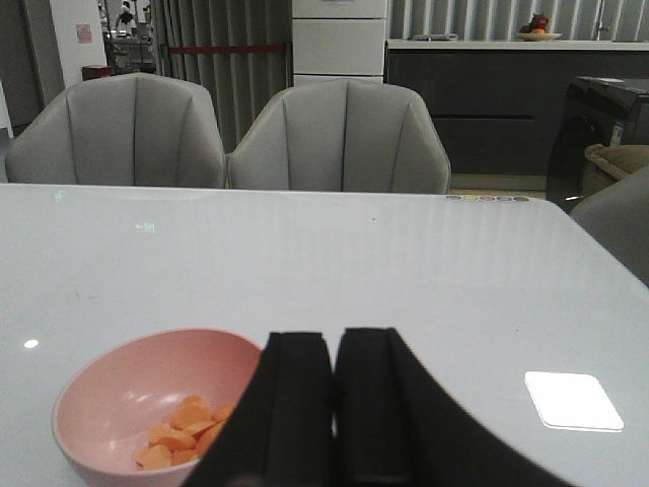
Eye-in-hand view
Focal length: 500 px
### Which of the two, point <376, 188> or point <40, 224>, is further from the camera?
Point <376, 188>.

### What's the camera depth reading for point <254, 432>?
Approximately 76 mm.

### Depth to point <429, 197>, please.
Approximately 862 mm.

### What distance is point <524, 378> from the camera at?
Approximately 423 mm.

